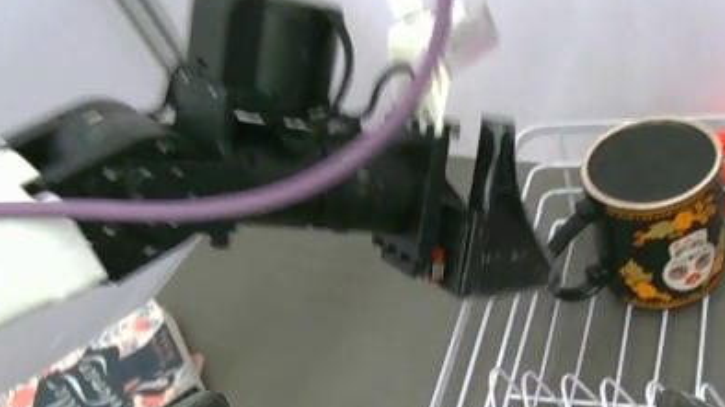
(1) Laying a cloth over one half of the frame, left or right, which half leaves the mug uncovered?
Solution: left
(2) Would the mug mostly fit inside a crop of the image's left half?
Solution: no
